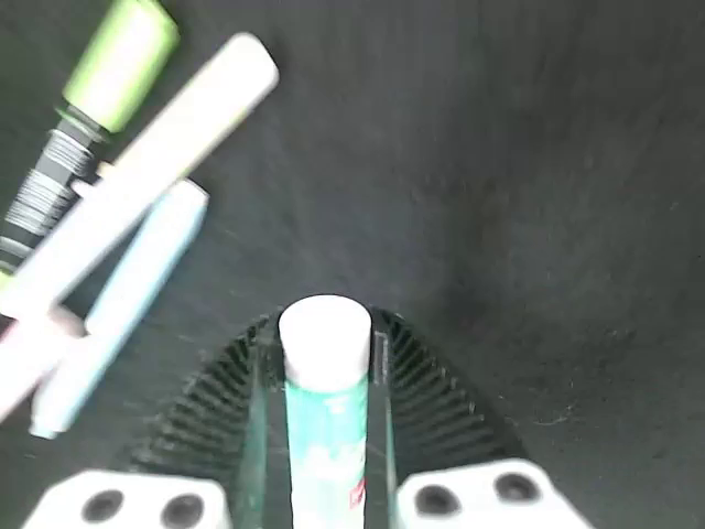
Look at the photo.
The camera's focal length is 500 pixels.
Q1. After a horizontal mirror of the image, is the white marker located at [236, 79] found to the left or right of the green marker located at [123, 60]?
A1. left

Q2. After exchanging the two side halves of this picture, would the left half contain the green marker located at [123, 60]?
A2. no

